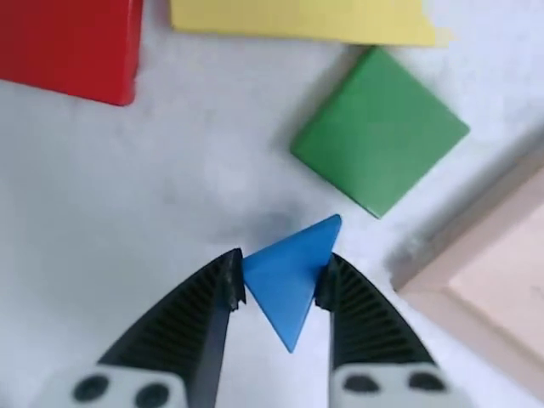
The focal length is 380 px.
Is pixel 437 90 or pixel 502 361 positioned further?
pixel 502 361

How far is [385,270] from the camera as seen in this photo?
0.136 m

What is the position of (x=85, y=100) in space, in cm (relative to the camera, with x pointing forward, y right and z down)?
(11.1, -5.6, -3.0)

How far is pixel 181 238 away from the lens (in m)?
0.131

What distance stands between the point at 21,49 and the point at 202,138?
5.0 cm

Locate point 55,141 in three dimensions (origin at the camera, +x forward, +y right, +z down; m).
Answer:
(0.117, -0.068, -0.019)

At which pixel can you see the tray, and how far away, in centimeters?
[477, 280], 13.8 centimeters

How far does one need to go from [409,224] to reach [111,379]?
9.8 cm

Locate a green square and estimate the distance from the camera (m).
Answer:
(379, 141), 0.111 m

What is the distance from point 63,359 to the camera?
0.156 meters

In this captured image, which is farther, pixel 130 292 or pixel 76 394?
pixel 130 292

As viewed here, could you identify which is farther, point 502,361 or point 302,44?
point 502,361

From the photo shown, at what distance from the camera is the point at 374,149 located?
112 mm

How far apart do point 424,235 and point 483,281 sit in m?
0.031

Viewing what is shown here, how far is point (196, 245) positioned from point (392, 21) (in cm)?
9.0

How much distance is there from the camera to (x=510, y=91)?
0.360 feet

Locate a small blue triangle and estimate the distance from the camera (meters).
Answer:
[289,281], 0.118 meters

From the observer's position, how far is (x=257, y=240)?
0.431 ft

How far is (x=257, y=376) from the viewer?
0.159 meters

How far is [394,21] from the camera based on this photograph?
0.096m

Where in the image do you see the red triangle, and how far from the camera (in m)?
[68,42], 0.097 m
